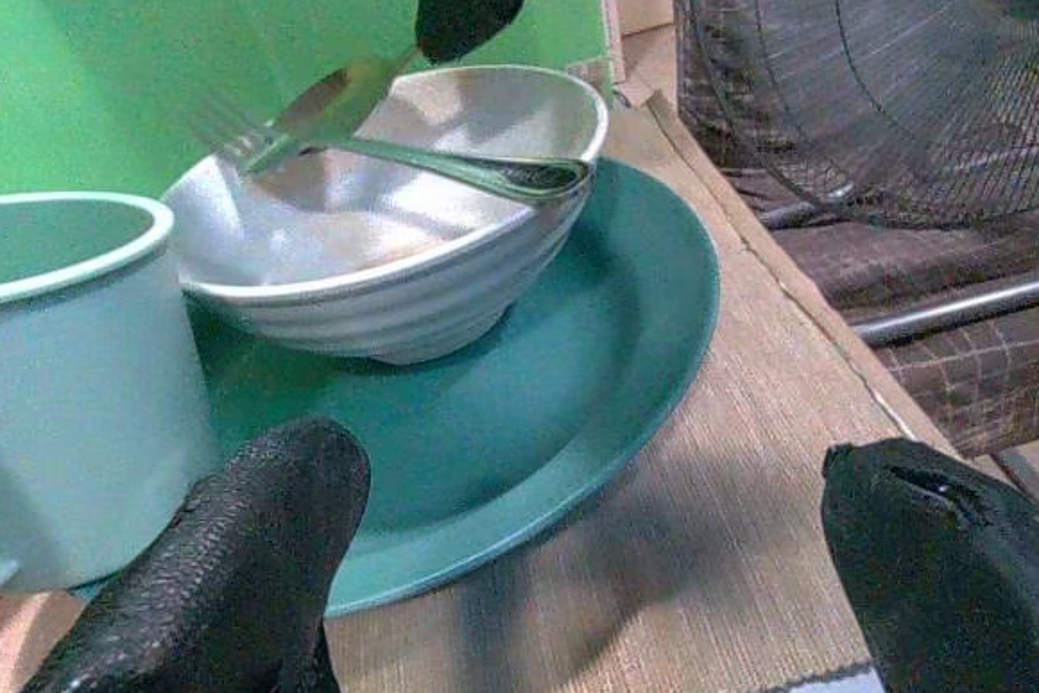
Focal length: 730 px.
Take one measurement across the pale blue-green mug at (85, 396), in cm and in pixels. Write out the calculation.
Physical size ≈ 10.0 cm
Endpoints: (85, 194), (85, 581)
Size in pixels = 581 - 194 = 387 px
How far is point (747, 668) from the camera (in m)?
0.160
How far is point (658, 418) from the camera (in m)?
0.177
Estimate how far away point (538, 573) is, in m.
0.186
